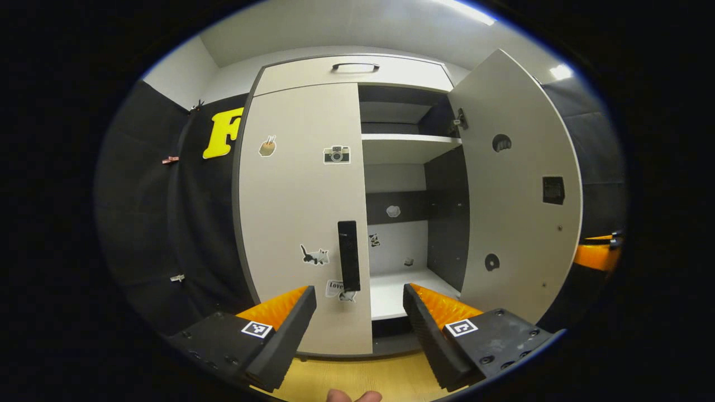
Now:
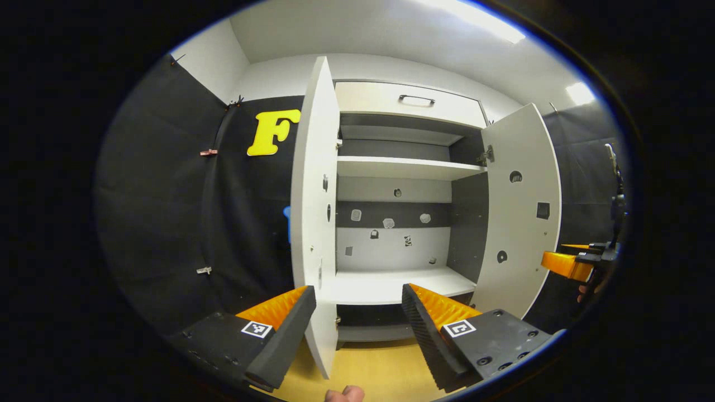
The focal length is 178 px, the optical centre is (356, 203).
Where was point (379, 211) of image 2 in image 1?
hidden
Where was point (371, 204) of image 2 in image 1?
hidden
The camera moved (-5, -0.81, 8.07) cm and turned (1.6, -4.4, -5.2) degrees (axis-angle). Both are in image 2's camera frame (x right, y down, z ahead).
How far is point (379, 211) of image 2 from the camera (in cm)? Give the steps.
Same point in image 1: hidden, so can't triangulate
Depth ≈ 31.8 cm
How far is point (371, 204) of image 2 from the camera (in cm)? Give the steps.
Same point in image 1: hidden, so can't triangulate
Depth ≈ 31.8 cm
